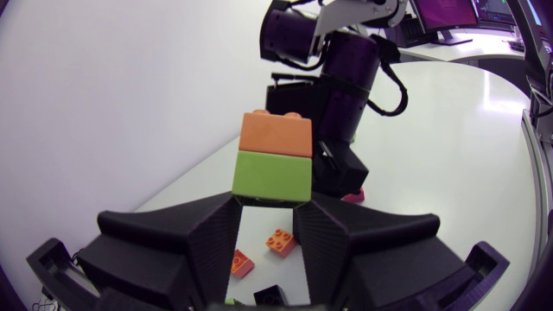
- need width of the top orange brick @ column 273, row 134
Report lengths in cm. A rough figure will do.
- around 2 cm
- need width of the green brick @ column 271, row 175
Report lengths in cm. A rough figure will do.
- around 2 cm
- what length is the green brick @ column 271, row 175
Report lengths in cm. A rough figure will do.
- around 3 cm
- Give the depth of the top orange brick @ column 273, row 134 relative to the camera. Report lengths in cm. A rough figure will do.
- around 9 cm
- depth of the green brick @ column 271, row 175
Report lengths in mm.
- around 83 mm
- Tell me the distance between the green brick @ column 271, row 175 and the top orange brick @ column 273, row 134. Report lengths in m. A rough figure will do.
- around 0.02 m
